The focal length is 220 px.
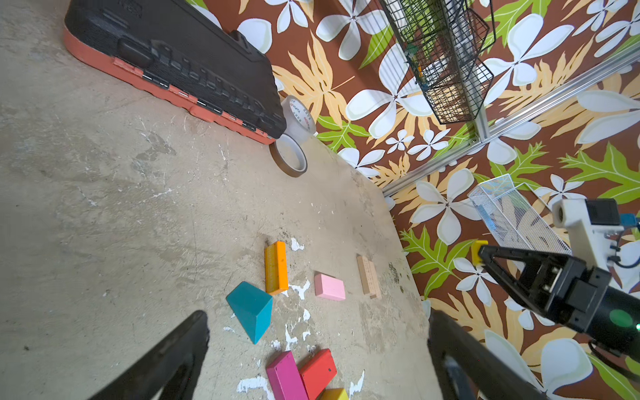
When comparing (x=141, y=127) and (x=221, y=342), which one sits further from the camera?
(x=141, y=127)

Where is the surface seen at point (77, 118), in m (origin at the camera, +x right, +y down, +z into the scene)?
(-0.225, -0.069, 0.209)

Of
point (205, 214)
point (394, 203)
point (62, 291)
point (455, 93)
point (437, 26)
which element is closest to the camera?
point (62, 291)

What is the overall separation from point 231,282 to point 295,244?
12.7cm

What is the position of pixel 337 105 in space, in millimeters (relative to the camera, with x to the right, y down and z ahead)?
(52, -232, 607)

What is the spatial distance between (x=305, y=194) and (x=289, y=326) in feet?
0.760

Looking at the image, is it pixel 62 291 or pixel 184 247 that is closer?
pixel 62 291

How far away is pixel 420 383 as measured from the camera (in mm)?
479

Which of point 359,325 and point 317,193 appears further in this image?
point 317,193

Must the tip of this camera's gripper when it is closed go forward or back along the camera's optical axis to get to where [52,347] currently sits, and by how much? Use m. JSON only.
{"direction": "forward", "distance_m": 0.050}

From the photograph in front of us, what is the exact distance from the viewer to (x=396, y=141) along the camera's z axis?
29.79 inches

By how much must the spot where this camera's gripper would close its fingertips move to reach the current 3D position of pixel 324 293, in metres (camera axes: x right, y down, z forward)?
(0.011, 0.088, 0.252)

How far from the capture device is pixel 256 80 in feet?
1.265

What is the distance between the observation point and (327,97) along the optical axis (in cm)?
58.2

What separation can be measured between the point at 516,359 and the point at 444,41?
0.764 m

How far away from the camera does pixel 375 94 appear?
599 millimetres

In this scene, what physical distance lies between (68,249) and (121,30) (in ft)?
0.645

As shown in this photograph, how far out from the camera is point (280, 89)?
543mm

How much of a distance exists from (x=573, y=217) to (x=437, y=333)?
12.38 inches

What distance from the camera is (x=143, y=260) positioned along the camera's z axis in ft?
0.658

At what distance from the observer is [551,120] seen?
695 mm

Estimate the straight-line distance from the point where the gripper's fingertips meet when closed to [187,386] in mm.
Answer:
50

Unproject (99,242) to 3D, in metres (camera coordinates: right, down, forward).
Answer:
(-0.179, 0.035, 0.183)

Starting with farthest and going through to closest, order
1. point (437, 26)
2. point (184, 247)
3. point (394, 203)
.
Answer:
point (394, 203) > point (437, 26) > point (184, 247)

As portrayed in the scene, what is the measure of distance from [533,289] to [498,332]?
0.522m

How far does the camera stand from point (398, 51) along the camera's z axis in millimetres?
518

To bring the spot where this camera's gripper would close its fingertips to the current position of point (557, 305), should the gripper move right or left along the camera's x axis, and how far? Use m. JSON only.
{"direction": "right", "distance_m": 0.256}
